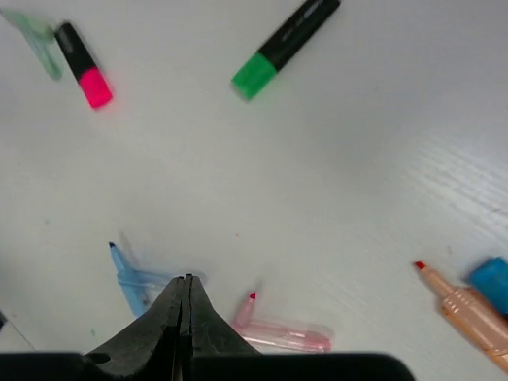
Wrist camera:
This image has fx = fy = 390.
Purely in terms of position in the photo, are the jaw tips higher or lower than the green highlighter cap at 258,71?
lower
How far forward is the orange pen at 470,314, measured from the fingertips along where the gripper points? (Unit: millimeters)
50
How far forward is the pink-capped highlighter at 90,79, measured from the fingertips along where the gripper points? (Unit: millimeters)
294
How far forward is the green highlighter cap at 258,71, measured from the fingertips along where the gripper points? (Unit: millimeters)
231
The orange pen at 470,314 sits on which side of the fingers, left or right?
right
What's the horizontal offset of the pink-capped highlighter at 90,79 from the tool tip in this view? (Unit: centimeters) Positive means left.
10.4
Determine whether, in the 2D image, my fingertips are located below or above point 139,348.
above
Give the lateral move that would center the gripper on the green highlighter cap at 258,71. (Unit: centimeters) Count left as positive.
-5.7
